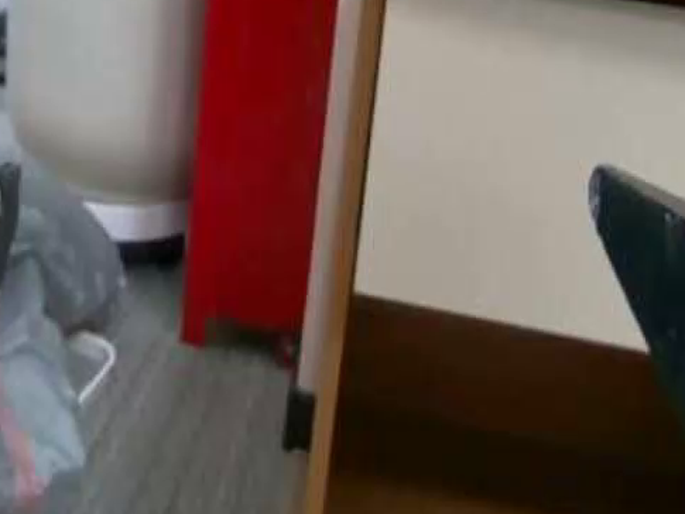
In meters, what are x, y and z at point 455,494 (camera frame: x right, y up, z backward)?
(0.100, -0.162, -0.672)

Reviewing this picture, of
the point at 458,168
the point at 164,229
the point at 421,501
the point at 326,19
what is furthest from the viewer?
the point at 164,229

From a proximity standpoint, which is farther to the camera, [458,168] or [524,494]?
[524,494]

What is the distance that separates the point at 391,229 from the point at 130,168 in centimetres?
67.7

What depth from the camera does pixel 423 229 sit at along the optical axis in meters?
0.405

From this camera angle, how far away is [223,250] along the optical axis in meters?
0.892

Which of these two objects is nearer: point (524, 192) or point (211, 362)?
point (524, 192)

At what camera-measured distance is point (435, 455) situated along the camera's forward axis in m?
0.715

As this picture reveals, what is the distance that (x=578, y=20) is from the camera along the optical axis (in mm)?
375

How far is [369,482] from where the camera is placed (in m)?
0.658

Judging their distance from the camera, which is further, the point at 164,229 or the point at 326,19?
the point at 164,229

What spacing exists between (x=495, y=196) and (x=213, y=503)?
419 mm

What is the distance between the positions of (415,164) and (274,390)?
0.525 meters

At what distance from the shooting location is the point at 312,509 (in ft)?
1.541

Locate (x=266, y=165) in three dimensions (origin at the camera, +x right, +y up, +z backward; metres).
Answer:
(-0.098, 0.087, -0.863)

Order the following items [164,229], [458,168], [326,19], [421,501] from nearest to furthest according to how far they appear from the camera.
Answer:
1. [458,168]
2. [421,501]
3. [326,19]
4. [164,229]

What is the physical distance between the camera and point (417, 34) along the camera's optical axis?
37.8 cm

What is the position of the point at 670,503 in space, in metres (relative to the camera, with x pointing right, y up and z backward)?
(0.309, -0.174, -0.730)

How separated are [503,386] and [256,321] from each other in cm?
32.5

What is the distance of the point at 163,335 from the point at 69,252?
0.180 metres

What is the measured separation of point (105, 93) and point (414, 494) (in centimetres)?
58.8

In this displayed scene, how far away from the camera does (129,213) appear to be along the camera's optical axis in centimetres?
100.9

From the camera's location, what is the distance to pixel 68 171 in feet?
3.190
